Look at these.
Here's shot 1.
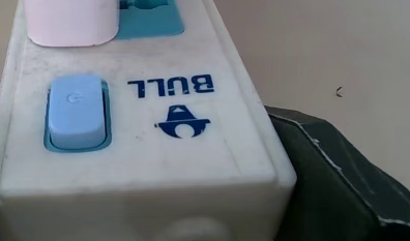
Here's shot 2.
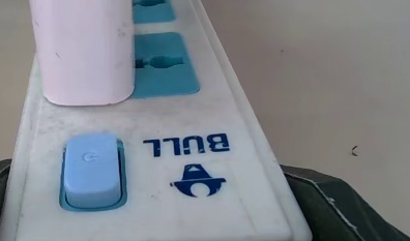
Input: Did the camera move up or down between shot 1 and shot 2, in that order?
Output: Up.
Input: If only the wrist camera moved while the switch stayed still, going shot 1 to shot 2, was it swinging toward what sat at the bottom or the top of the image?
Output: The top.
